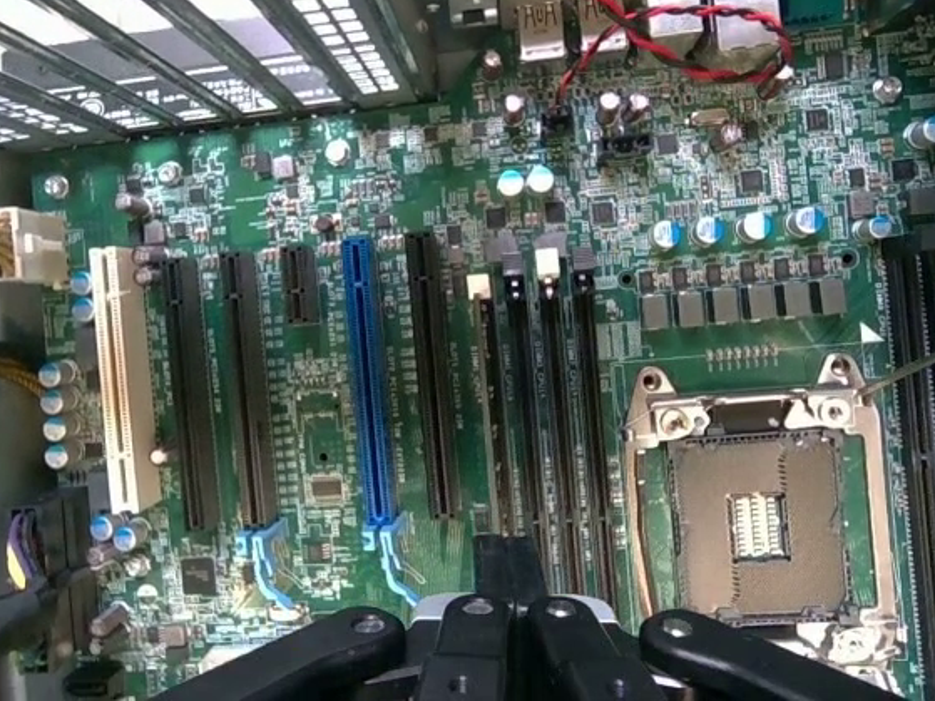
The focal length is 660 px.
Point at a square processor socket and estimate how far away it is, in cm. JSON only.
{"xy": [756, 509], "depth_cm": 20.2}
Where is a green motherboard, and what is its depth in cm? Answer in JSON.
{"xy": [388, 183], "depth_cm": 21.5}
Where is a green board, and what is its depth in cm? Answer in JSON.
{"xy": [425, 164], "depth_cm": 21.4}
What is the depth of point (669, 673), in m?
0.093
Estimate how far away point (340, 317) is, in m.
0.217
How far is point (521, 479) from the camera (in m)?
0.208
